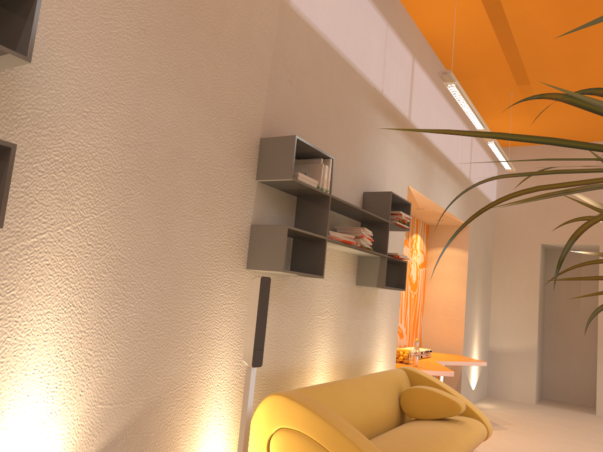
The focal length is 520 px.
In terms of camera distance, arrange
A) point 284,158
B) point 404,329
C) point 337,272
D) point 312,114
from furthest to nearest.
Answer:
1. point 404,329
2. point 337,272
3. point 312,114
4. point 284,158

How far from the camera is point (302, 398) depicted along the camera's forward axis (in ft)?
9.14

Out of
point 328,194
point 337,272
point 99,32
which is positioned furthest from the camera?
point 337,272

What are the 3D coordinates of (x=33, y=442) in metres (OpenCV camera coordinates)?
(-0.99, 0.80, 1.93)

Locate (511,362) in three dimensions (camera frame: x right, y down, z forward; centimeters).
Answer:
(347, 225, 863)

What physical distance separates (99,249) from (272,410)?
50.5 inches

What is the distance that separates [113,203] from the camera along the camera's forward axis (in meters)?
2.23

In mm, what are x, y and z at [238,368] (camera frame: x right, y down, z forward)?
(-358, 816, 2983)

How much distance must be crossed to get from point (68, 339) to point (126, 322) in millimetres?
288

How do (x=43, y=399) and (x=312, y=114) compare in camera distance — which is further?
(x=312, y=114)

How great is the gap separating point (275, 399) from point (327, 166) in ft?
4.78

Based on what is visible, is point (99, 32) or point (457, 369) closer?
point (99, 32)

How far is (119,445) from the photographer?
89.4 inches

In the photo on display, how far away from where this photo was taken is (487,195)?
8.60 metres

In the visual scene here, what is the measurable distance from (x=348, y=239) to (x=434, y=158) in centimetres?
293

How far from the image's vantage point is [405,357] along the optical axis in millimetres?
5545

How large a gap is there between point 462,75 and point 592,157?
11.3ft

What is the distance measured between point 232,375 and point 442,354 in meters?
4.96

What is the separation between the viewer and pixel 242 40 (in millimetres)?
2973

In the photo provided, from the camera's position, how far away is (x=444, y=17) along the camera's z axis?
17.4 feet

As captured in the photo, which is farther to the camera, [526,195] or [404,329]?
[526,195]

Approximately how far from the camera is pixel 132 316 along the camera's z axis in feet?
7.62

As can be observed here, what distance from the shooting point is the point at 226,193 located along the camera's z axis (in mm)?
2867
